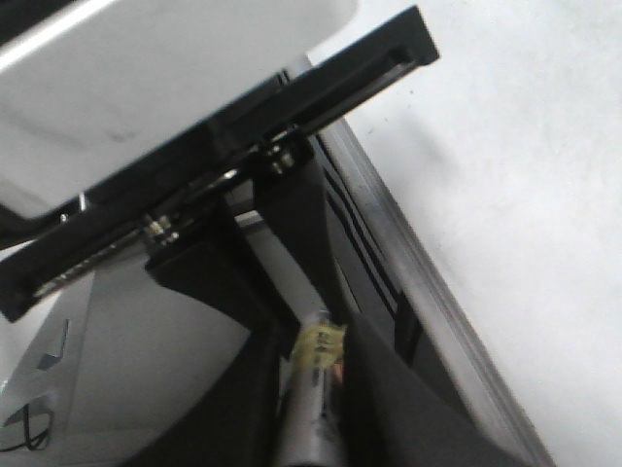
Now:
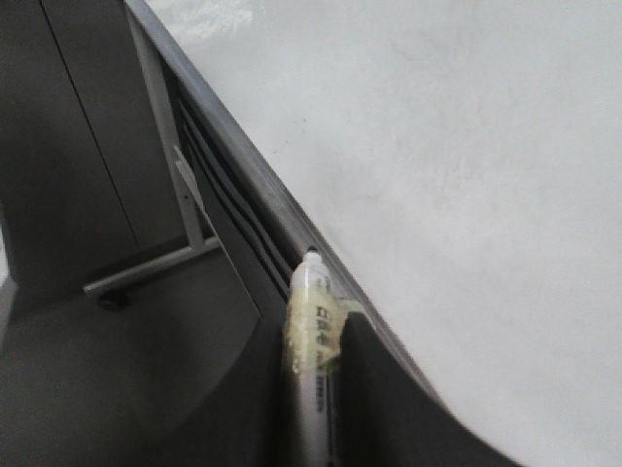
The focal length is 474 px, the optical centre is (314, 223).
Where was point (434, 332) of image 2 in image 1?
[581, 422]
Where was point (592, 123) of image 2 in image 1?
out of view
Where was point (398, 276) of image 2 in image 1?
[532, 330]
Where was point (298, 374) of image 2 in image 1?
moved
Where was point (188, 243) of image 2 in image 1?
hidden
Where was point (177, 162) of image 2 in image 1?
hidden
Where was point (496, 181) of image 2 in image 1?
out of view
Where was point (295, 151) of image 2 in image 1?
[397, 133]
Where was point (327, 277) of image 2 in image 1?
moved
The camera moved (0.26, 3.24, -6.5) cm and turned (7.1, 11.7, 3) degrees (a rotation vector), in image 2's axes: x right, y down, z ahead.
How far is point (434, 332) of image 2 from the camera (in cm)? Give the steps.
In image 1: (581, 422)
Lens distortion: small
Corrected for the turn = (581, 422) rotated by (-7.1, -11.7, -3) degrees = (487, 461)
Disparity in y = 461 - 332 = 129 px
Pixels from centre = 461 - 223 = 238 px
Depth = (focal length * move down - pixels from centre * move ahead) / disparity = (474 * 3.24 - 238 * (-6.5)) / 129 = (1535.76 - (-1547)) / 129 = 3082.76 / 129 = 23.9 cm
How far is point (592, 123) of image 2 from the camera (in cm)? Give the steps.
In image 1: out of view, so can't triangulate
Depth ~ 21.4 cm
